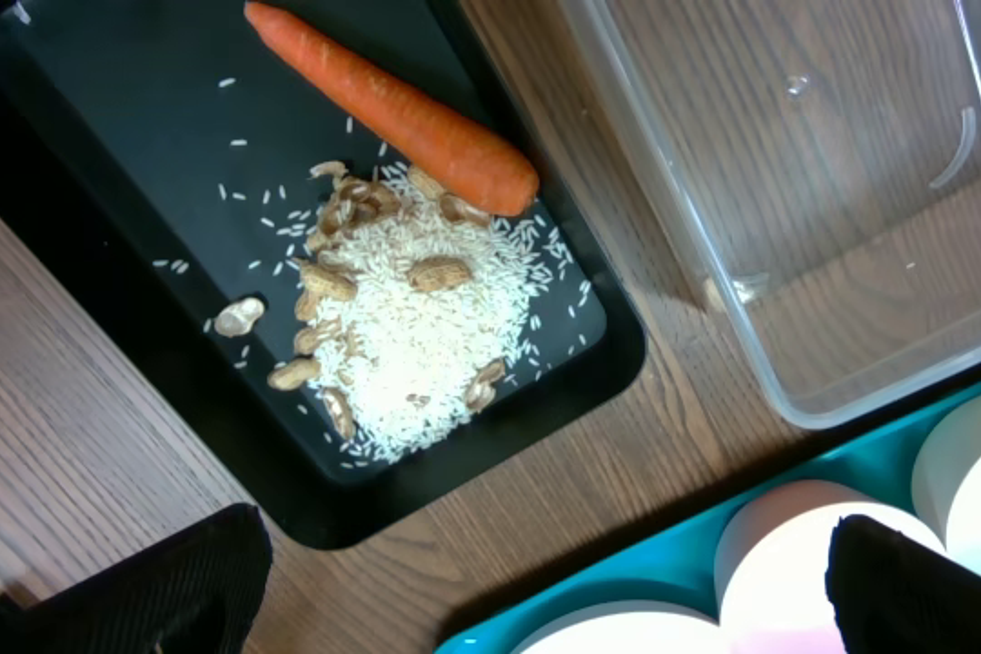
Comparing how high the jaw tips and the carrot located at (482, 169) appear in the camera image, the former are lower.
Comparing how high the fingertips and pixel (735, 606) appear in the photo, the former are higher.
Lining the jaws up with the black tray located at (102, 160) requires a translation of 19.2 centimeters to the left and 2.7 centimeters up.
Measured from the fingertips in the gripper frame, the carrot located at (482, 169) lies 2.7 centimeters to the left, 2.5 centimeters up and 17.1 centimeters forward.
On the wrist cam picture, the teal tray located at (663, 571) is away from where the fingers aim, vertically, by 19.9 centimeters down.
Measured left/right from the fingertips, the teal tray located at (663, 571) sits 6.5 centimeters to the right.
